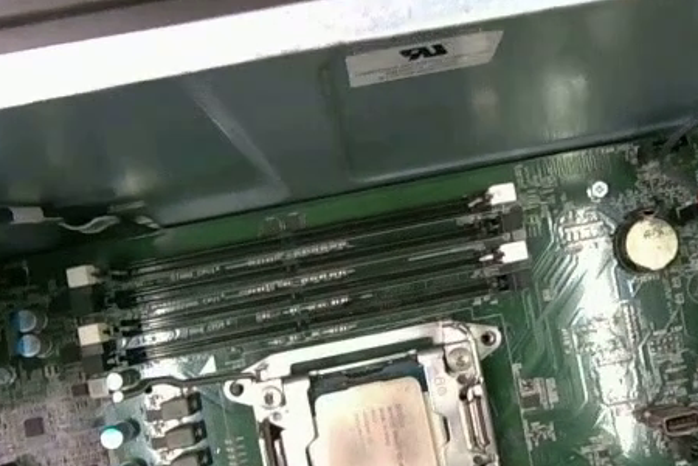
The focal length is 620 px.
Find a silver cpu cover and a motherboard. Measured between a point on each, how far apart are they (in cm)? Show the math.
Silver cpu cover: at (385, 435), depth ≈ 21.9 cm
Motherboard: at (193, 412), depth ≈ 22.2 cm
Gap in the image plane ≈ 7.0 cm
Depth gap = 22.2 − 21.9 = 0.3 cm
Distance = √(gap in the image plane² + depth gap²) = √(7.0² + 0.3²) = 7.0 cm
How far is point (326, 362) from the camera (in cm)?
22.4
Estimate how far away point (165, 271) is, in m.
0.22
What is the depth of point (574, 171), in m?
0.23
